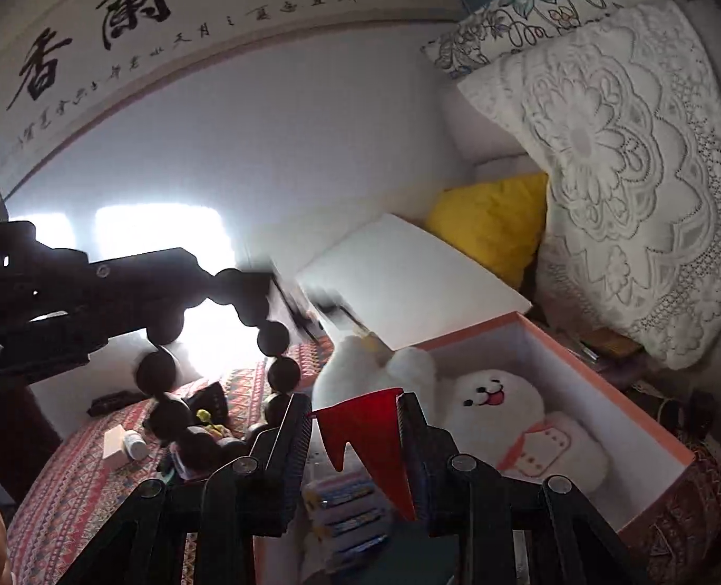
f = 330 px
Depth check: is point <471, 85> in front of point <569, 190> from the camera's point of view? Reply YES or NO.
Answer: NO
Depth to point <524, 219>, please. (Unit: millimetres)
Answer: 564 millimetres
How much extra depth does point <120, 367> have over point <493, 451>? (Unit: millimetres)
Answer: 518 millimetres
Tell me the distance from the viewpoint to point <385, 155>. (Unit: millimetres)
Answer: 837 millimetres
